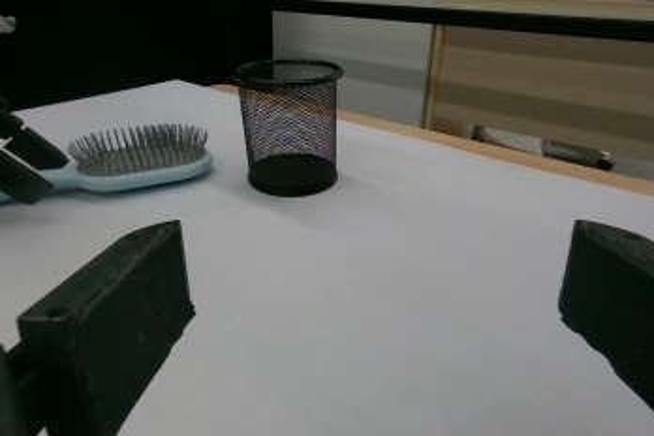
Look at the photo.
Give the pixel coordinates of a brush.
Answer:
column 141, row 155
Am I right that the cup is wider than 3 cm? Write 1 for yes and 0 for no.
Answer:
1
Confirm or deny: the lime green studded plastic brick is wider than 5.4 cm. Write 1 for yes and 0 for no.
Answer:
not in this picture
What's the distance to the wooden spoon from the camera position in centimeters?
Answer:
no wooden spoon in view
